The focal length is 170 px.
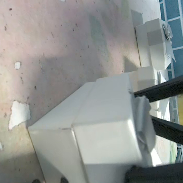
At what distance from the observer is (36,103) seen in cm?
9.7

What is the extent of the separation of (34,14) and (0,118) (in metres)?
0.063

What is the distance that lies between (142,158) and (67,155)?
33 mm

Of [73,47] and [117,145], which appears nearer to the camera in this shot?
[117,145]

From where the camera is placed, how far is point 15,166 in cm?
8.1

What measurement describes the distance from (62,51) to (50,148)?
6.5 centimetres

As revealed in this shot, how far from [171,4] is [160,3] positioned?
0.034 metres

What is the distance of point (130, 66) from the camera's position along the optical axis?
26.8 centimetres

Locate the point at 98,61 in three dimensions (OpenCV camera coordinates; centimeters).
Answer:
(0.5, -2.8, 17.6)

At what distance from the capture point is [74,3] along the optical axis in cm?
14.3

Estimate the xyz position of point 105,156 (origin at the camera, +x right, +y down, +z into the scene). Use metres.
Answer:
(0.005, 0.026, 0.081)

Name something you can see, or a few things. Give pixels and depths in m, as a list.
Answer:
- lid (102,121): 0.078 m

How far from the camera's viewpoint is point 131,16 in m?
0.296

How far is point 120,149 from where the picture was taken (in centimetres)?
7.9

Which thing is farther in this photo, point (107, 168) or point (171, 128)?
point (171, 128)

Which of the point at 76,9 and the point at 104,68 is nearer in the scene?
the point at 76,9

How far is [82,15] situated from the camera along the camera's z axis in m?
0.155

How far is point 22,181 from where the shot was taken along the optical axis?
85 millimetres
